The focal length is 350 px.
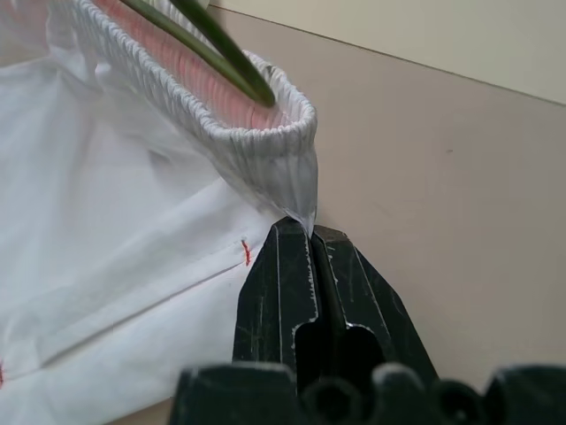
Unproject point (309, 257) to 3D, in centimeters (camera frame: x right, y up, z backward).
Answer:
(0.6, -0.9, -7.1)

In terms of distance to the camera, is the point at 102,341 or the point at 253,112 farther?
the point at 102,341

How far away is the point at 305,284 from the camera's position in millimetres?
65

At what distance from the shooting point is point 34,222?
0.664 feet

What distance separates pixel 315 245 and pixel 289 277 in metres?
0.01

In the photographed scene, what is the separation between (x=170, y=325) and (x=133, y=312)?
21 millimetres

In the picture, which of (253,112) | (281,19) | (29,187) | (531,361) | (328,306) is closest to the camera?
(328,306)

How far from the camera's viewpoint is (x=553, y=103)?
230 mm

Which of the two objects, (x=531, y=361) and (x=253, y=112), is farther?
(x=531, y=361)

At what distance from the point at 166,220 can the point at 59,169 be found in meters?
0.09

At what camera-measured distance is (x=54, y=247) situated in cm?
19.4

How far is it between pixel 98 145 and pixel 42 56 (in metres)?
0.09

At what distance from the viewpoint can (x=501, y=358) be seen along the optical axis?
0.495ft

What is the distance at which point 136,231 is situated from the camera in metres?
0.19

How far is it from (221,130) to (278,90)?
0.02m

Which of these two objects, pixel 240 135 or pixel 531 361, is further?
pixel 531 361

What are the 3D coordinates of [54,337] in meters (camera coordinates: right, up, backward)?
(-0.107, -0.061, -0.165)

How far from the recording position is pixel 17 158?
0.722 feet

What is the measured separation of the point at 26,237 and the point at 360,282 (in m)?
0.21

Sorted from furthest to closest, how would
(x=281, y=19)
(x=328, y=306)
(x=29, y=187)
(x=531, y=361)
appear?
(x=281, y=19) > (x=29, y=187) > (x=531, y=361) > (x=328, y=306)

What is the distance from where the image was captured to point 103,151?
224mm

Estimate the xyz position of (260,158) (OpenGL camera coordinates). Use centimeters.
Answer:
(-0.4, 1.2, -7.7)

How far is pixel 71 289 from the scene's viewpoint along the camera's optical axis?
17.5 cm
